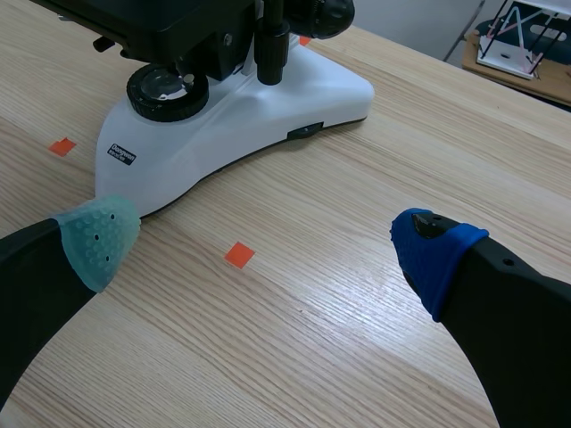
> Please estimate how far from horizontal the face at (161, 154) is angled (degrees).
31
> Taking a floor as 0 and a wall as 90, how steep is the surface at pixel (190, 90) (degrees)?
5
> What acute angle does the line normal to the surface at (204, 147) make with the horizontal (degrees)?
8
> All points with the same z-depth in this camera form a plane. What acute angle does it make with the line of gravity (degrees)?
58
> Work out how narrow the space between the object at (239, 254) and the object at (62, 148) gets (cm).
19
